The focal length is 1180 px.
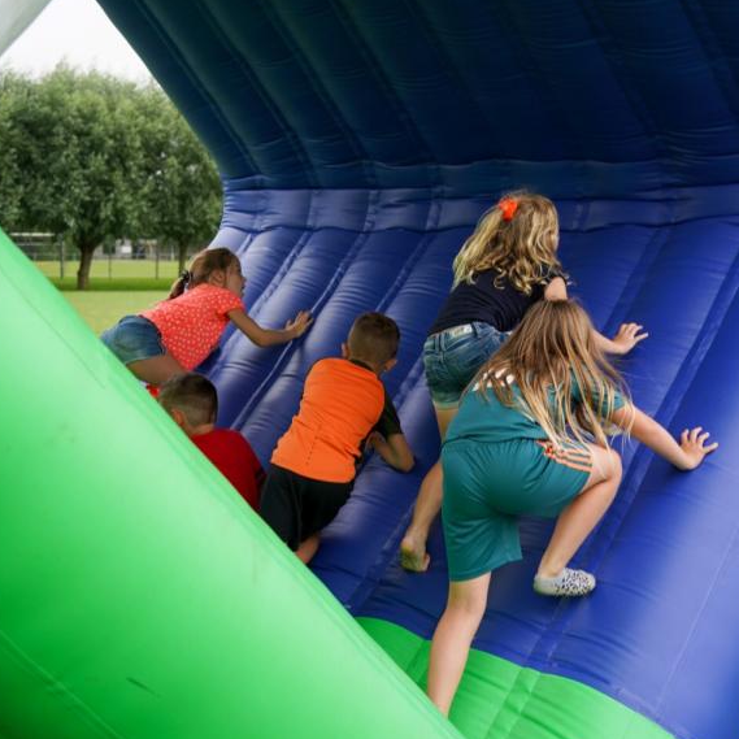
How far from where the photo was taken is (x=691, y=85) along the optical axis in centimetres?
331

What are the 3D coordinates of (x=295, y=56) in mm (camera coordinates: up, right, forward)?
(1210, -286, 4575)

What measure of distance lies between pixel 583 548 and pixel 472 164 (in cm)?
184

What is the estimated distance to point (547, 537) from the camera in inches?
114

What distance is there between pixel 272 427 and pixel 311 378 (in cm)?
65

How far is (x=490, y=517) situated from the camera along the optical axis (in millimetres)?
2587

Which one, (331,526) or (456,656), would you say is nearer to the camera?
(456,656)

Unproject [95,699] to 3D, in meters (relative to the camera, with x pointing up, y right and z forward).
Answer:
(-0.47, -0.39, 1.66)

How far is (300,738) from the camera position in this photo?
1.81 meters

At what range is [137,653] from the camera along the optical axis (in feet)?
5.49

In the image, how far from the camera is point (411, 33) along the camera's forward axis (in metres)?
3.98

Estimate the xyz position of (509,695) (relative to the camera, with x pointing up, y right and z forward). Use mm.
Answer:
(-712, 306, 2566)

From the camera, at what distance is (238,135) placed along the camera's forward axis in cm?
534

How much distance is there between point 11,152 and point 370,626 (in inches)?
938

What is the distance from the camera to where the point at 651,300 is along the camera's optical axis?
131 inches

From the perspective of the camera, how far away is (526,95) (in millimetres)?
3795

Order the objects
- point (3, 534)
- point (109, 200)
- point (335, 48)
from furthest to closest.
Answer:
point (109, 200)
point (335, 48)
point (3, 534)

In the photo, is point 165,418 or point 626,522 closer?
point 165,418

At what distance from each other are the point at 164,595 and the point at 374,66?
2.97 m

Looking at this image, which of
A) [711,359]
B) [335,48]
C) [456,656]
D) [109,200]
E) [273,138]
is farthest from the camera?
[109,200]

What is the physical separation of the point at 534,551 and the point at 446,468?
0.45 m

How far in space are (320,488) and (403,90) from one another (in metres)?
1.68
